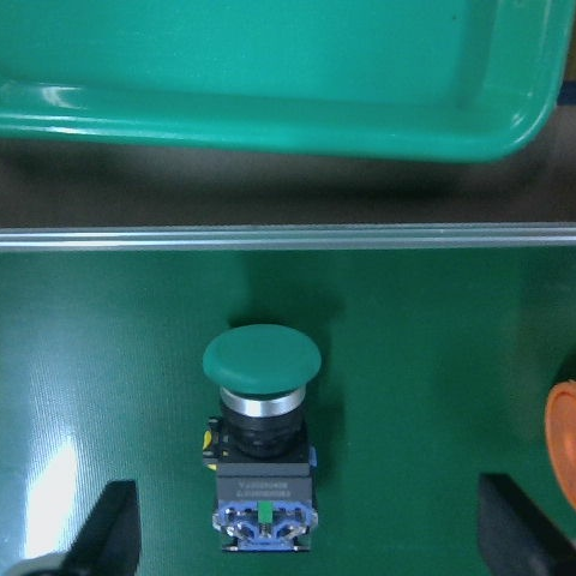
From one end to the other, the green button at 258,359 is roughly 4.1 cm.
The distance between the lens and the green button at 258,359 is 18.7 cm.
